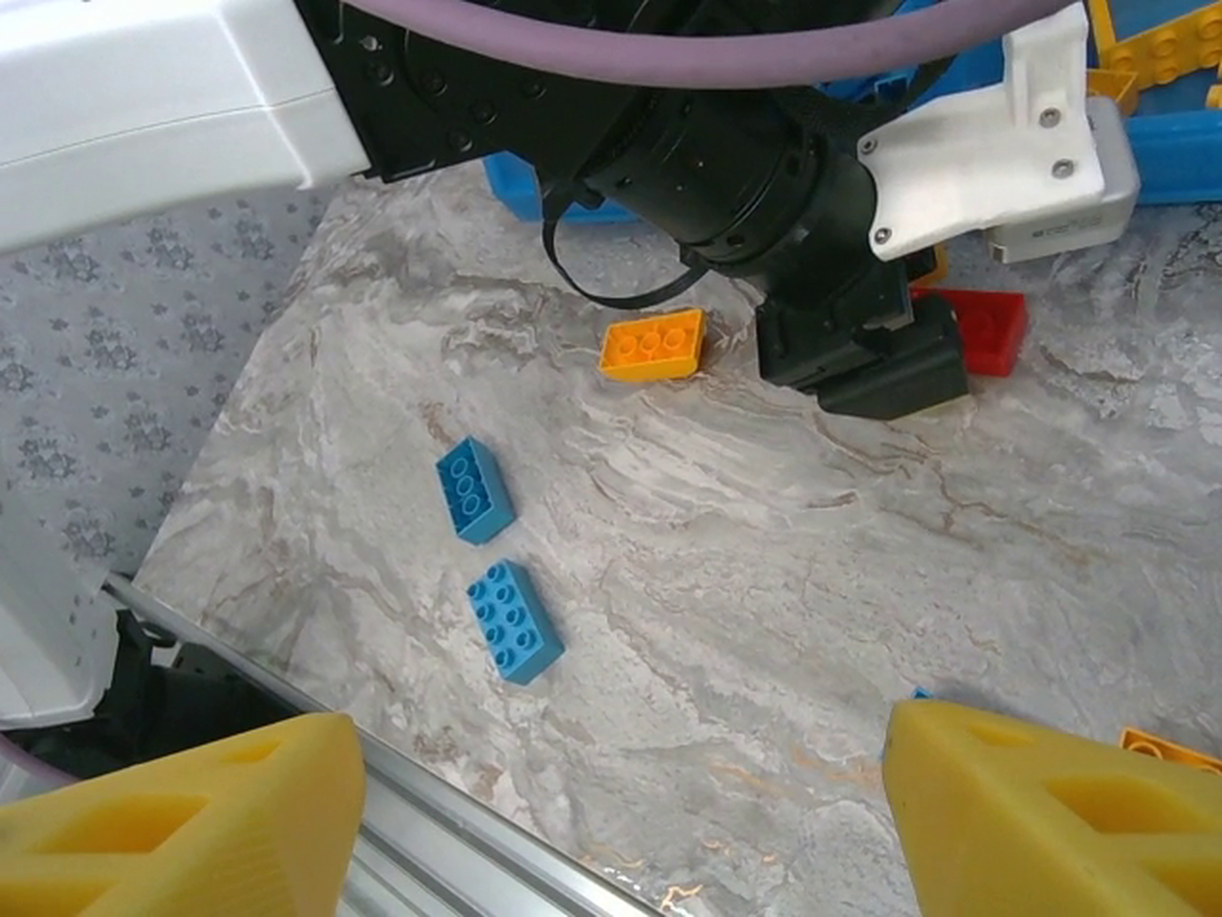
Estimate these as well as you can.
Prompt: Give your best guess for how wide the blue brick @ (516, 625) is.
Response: Approx. 1.4 inches

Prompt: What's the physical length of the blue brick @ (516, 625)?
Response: Approx. 2.5 inches

